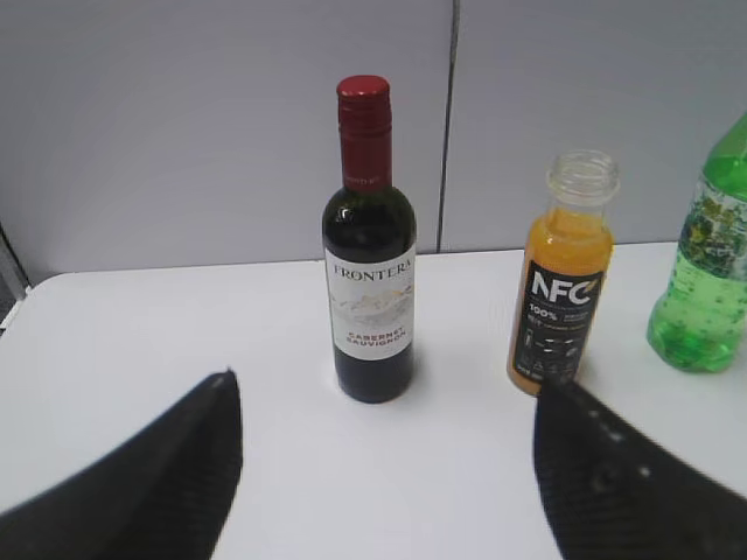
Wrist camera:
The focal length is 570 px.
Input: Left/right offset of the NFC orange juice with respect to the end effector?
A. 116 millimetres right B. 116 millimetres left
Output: A
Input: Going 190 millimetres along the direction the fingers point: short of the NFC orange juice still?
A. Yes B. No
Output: A
